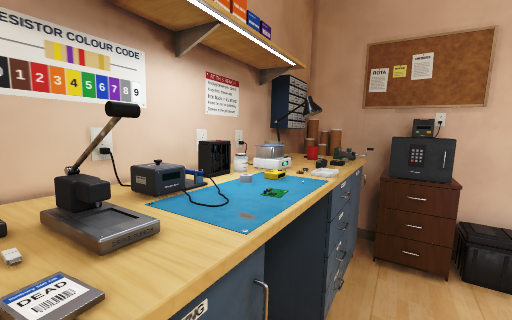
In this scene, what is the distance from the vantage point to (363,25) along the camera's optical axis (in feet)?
7.493

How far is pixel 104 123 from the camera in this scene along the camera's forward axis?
85.8 cm

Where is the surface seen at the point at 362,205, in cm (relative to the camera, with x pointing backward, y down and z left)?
(-244.0, 46.0, -107.7)

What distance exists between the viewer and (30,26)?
26.34 inches

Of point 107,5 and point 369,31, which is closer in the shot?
point 107,5

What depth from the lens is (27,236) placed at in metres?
0.465

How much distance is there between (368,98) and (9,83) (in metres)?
2.433

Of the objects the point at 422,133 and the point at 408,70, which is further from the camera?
the point at 408,70

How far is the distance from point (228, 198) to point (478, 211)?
2293 millimetres

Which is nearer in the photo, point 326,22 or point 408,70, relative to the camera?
point 408,70

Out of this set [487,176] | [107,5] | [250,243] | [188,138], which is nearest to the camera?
[250,243]

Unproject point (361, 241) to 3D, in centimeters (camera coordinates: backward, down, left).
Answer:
(-239.5, 80.9, -104.7)

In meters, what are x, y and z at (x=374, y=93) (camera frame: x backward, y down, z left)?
(-2.276, -0.627, -1.118)

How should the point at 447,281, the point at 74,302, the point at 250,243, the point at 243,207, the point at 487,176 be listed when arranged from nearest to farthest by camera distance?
1. the point at 74,302
2. the point at 250,243
3. the point at 243,207
4. the point at 447,281
5. the point at 487,176

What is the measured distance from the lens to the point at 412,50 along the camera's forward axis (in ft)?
6.870

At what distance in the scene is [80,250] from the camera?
419mm

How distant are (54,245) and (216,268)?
0.993 ft

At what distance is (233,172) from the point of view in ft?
3.944

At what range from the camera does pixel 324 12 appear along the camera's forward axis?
245.4 cm

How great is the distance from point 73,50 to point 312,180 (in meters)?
0.975

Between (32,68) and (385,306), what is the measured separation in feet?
6.674

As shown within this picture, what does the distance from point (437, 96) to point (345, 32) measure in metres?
1.025

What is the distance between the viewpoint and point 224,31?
1.058m
